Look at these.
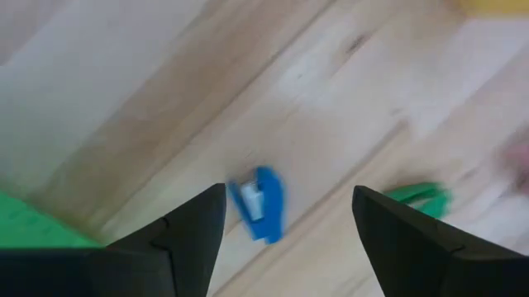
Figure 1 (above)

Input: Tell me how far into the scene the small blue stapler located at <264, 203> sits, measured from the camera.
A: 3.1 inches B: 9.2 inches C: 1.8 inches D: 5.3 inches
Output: D
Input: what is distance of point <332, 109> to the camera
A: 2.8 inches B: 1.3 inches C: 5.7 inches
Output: C
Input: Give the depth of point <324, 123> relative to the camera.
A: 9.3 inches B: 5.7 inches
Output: B
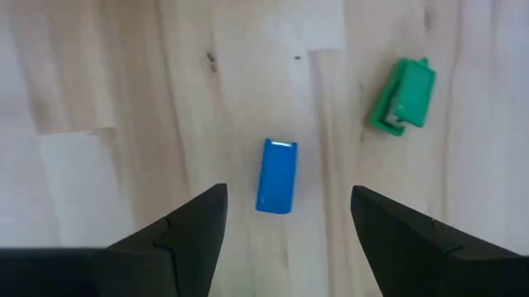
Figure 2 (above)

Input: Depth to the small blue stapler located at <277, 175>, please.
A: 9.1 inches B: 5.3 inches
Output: B
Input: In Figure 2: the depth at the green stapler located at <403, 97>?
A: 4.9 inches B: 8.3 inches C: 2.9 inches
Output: A
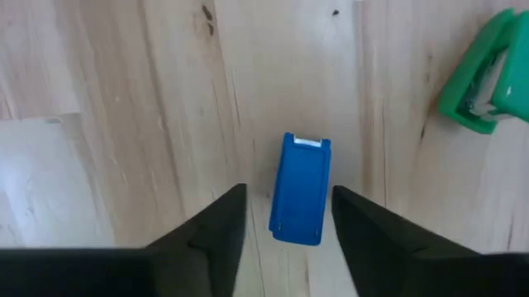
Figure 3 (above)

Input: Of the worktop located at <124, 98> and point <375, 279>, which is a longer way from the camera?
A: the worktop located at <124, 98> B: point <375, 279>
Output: A
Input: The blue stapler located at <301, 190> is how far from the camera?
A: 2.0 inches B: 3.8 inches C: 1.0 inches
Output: B
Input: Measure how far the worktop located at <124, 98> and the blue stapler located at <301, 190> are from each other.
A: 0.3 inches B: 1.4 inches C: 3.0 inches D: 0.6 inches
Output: C
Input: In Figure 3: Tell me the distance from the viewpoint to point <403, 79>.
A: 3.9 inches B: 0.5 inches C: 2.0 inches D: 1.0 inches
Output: A
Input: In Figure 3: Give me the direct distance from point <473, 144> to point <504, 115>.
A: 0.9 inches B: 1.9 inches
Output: A
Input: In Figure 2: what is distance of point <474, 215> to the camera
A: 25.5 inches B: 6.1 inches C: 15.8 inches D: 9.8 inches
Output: B
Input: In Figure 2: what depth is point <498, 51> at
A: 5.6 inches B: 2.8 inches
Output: A
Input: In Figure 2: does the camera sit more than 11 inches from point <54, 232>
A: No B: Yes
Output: A
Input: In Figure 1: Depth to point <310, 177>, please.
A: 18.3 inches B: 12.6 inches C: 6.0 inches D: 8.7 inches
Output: C
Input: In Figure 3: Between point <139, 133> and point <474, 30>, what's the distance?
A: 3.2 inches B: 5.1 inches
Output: B
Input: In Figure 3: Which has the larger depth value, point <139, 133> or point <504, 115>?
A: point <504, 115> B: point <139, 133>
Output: B
